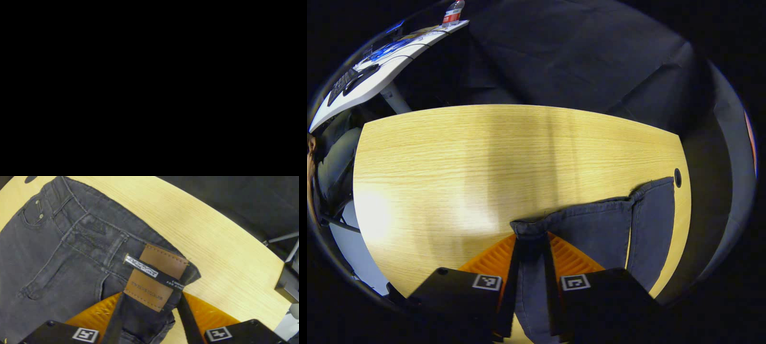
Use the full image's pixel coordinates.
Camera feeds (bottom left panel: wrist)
I need to know if the wooden table near (221, 251) is closer than 90 mm to the camera. Write 1 for yes and 0 for no.
=> 0
I need to know if the point at (132, 339) is closer than 100 mm to the camera. Write 1 for yes and 0 for no.
=> 0
I need to know if the point at (138, 211) is closer than 140 mm to the camera. Write 1 for yes and 0 for no.
=> 0
I need to know if the point at (81, 318) is closer than 160 mm to the camera. Write 1 for yes and 0 for no.
=> 1
I need to know if the point at (179, 226) is closer than 80 mm to the camera. Write 1 for yes and 0 for no.
=> 0
